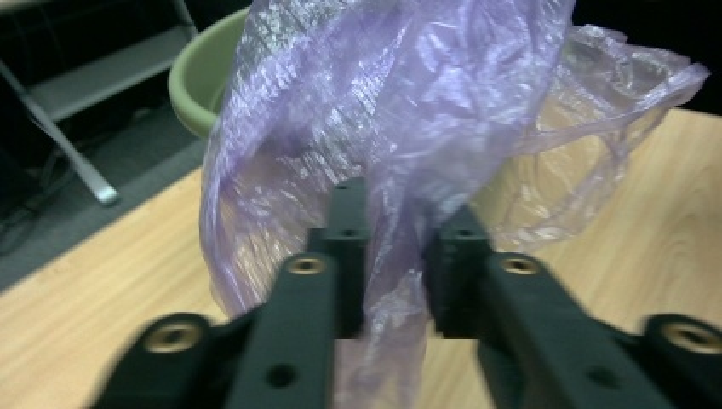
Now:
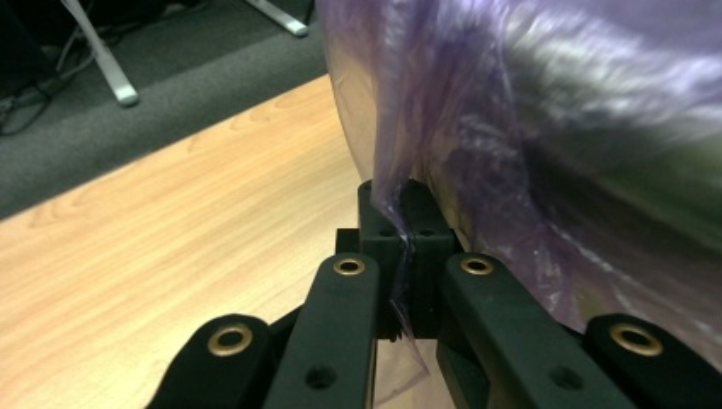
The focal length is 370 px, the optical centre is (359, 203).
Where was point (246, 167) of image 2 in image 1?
[190, 212]
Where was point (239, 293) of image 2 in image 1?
[189, 290]
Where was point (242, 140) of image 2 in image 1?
[187, 194]
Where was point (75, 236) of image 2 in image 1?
[72, 280]
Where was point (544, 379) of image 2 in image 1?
on the gripper
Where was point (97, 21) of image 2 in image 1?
[75, 137]
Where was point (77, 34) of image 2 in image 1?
[57, 153]
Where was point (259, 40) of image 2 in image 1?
hidden
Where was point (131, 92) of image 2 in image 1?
[112, 192]
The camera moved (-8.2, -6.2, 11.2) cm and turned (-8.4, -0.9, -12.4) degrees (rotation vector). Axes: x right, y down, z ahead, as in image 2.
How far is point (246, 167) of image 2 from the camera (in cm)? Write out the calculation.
Same point in image 1: (190, 212)
Lens distortion: small
Without the rotation = (190, 212) rotated by (8.4, 0.9, 12.4) degrees = (202, 122)
Disparity in y = 122 - 167 = -45 px
Pixels from centre = 122 - 203 = -81 px
Depth = (focal length * move down - pixels from centre * move ahead) / disparity = (370 * (-6.2) - (-81) * 11.2) / (-45) = (-2294 - (-907.2)) / (-45) = -1386.8 / (-45) = 30.8 cm
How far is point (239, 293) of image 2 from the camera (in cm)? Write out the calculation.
Same point in image 1: (189, 290)
Lens distortion: small
Without the rotation = (189, 290) rotated by (8.4, 0.9, 12.4) degrees = (190, 198)
Disparity in y = 198 - 293 = -95 px
Pixels from centre = 198 - 203 = -5 px
Depth = (focal length * move down - pixels from centre * move ahead) / disparity = (370 * (-6.2) - (-5) * 11.2) / (-95) = (-2294 - (-56)) / (-95) = -2238 / (-95) = 23.6 cm
